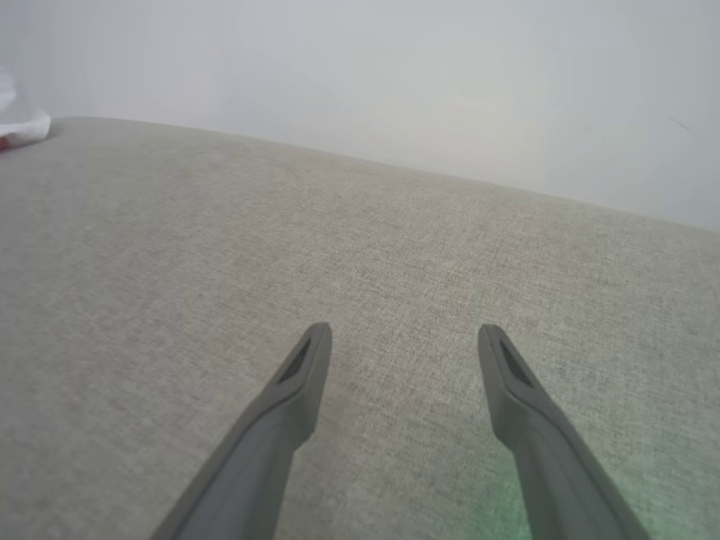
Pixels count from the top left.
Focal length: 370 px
### Where along the depth axis is the spot at 710,143, counting from the camera?
Approximately 28.1 centimetres

### Where along the depth axis is the pale wall seen at 445,82, counting from the camera?
Approximately 35.7 centimetres

### Where along the depth axis is the spot at 411,424, counting from the camera?
Approximately 10.4 centimetres

### Where along the depth axis is the spot at 650,460, counting from the camera?
Approximately 8.8 centimetres

